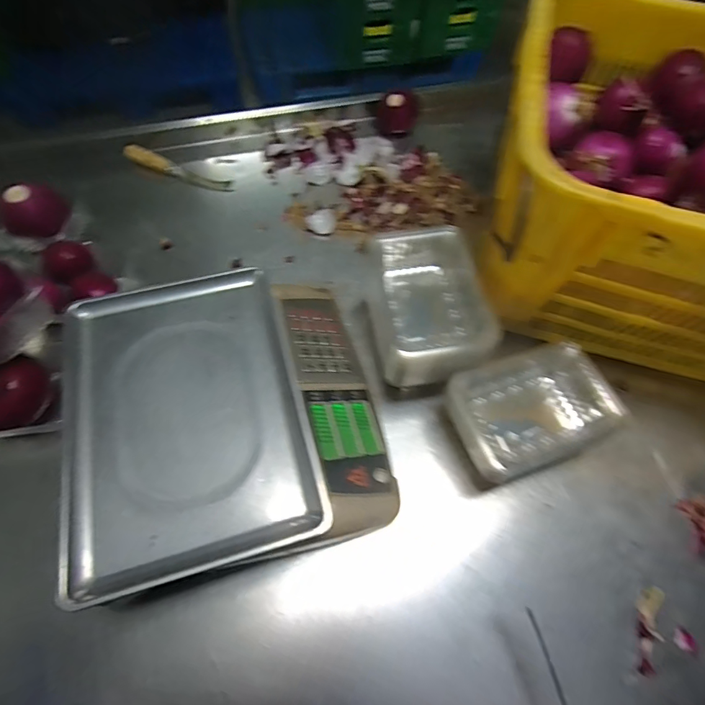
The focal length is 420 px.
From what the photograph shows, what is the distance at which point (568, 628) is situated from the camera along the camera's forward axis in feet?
1.56

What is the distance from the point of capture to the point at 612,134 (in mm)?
541

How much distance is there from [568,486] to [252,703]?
450 mm

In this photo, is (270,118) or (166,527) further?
(270,118)

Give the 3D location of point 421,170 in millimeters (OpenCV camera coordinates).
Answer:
(129, -342, 784)

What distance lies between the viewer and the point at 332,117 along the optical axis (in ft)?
3.01

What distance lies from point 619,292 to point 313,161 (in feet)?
1.95

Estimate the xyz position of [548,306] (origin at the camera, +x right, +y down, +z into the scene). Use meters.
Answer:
(0.261, -0.062, 0.557)

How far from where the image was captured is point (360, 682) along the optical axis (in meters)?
0.46

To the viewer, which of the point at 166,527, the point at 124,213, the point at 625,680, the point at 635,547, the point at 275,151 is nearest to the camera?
the point at 166,527

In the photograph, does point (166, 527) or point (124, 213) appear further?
point (124, 213)

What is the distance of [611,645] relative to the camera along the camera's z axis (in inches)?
18.55

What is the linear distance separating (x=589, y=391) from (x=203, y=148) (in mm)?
823

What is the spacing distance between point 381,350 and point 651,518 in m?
0.40

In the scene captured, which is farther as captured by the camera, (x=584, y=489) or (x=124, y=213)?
(x=124, y=213)

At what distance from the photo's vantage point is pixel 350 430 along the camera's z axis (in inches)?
20.56

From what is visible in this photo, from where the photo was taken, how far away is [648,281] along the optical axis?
0.47 metres

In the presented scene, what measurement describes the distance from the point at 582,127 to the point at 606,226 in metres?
0.23

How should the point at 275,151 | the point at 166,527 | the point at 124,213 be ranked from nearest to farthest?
the point at 166,527 → the point at 124,213 → the point at 275,151

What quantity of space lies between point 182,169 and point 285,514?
0.71 m

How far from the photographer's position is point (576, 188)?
1.264ft

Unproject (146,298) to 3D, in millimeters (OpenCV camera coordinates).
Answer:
(-265, -70, 539)

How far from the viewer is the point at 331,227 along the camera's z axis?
29.13 inches
